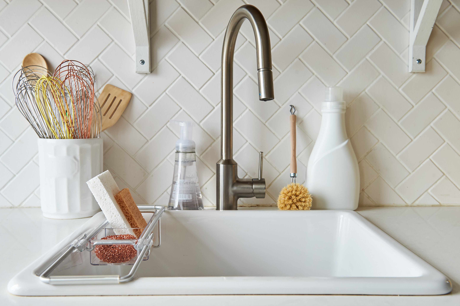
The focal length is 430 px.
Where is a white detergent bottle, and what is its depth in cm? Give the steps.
Position in the image: (333, 159)
Opposite edges: (332, 87), (334, 208)
Size in pixels = √((334 − 332)² + (208 − 87)²) = 121 px
True size ≈ 29.3 cm
Depth = focal length × true size / size in pixels = 430 × 29.3 / 121 = 104.1 cm
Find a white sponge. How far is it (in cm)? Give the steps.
Position in the image: (109, 202)
Opposite edges: (97, 175), (124, 233)
Size in pixels = √((124 − 97)² + (233 − 175)²) = 64 px
True size ≈ 12.4 cm
Depth = focal length × true size / size in pixels = 430 × 12.4 / 64 = 83.3 cm
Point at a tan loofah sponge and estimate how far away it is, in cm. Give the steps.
Position in the image: (130, 211)
Opposite edges: (120, 191), (141, 233)
Size in pixels = √((141 − 120)² + (233 − 191)²) = 47 px
True size ≈ 9.4 cm
Depth = focal length × true size / size in pixels = 430 × 9.4 / 47 = 86.0 cm
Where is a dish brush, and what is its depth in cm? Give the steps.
Position in the image: (293, 189)
Opposite edges: (291, 105), (294, 209)
Size in pixels = √((294 − 291)² + (209 − 105)²) = 104 px
True size ≈ 24.3 cm
Depth = focal length × true size / size in pixels = 430 × 24.3 / 104 = 100.5 cm
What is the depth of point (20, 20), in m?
1.058
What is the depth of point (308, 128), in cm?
108.7
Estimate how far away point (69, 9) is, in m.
1.060
